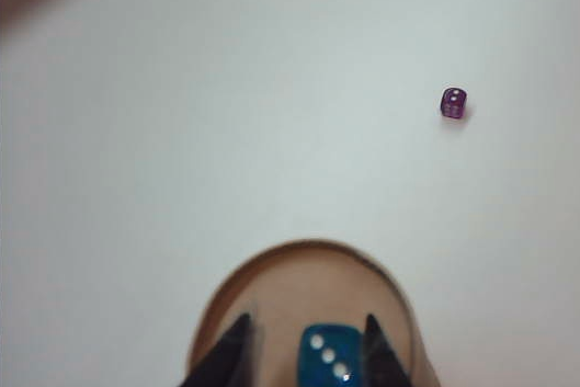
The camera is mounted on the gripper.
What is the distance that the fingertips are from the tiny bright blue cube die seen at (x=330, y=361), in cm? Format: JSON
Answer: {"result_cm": 1.4}
